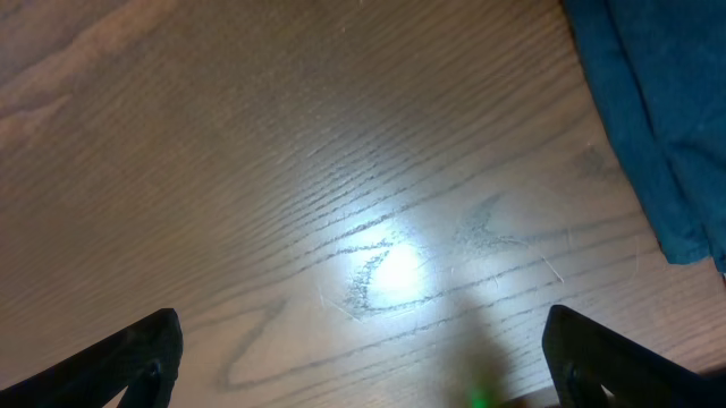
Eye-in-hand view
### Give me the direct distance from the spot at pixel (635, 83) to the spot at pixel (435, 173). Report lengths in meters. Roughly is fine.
0.11 m

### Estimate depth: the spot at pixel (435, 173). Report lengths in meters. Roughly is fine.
0.22 m

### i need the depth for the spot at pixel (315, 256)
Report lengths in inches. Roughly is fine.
10 in

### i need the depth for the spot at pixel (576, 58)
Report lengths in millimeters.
188 mm

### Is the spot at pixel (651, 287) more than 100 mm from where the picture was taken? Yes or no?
yes

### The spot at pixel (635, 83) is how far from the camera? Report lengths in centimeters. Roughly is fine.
18 cm

